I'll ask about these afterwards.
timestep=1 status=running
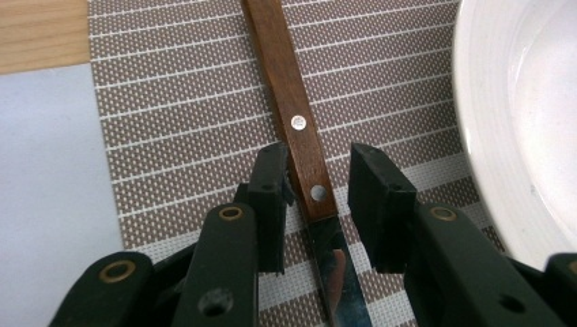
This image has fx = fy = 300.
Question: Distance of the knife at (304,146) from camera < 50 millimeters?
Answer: No

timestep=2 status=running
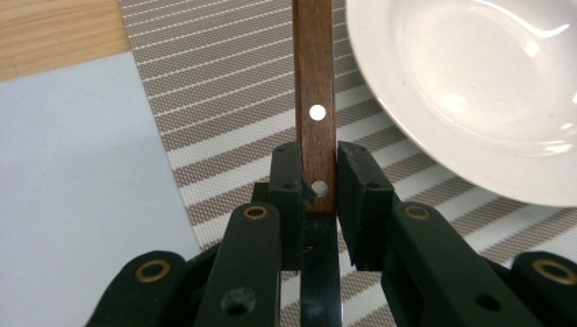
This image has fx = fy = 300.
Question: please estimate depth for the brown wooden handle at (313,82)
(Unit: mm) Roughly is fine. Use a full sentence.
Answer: The brown wooden handle at (313,82) is at a depth of 92 millimeters.

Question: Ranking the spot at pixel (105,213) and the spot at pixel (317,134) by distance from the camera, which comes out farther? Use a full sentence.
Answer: Measured from the camera, the farther of the spot at pixel (105,213) and the spot at pixel (317,134) is the spot at pixel (105,213).

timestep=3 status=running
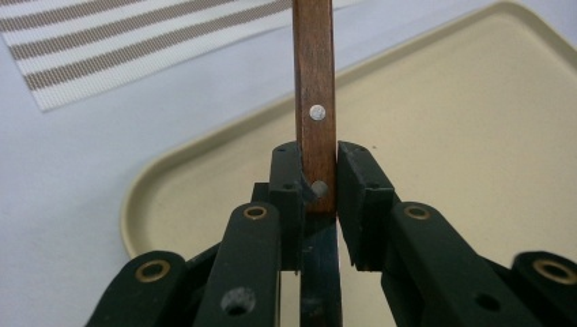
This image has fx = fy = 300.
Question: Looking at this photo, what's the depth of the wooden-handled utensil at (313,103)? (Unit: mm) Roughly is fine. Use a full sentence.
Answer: The camera depth at the wooden-handled utensil at (313,103) is 92 millimeters.

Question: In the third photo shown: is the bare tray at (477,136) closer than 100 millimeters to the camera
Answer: No

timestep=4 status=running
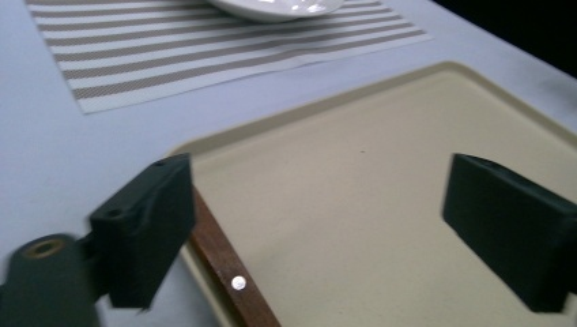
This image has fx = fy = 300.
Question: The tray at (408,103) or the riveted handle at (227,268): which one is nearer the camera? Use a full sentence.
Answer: Of the tray at (408,103) and the riveted handle at (227,268), the shallower in depth is the riveted handle.

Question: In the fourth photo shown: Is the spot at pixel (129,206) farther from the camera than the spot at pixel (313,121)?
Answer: No

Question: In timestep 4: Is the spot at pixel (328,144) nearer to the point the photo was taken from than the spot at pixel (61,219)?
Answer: No

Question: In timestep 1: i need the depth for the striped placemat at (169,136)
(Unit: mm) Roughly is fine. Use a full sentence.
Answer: The range from the camera to the striped placemat at (169,136) is 114 millimeters.

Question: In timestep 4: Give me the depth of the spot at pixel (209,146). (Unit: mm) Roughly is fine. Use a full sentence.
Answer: In camera coordinates, the spot at pixel (209,146) has a depth of 182 millimeters.

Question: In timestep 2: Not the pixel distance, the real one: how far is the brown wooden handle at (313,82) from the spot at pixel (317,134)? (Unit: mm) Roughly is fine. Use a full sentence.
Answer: The spot at pixel (317,134) lies at a distance from the brown wooden handle at (313,82) of about 16 millimeters.

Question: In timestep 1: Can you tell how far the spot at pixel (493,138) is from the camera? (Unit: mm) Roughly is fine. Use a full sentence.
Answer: The camera sees the spot at pixel (493,138) at a depth of 98 millimeters.

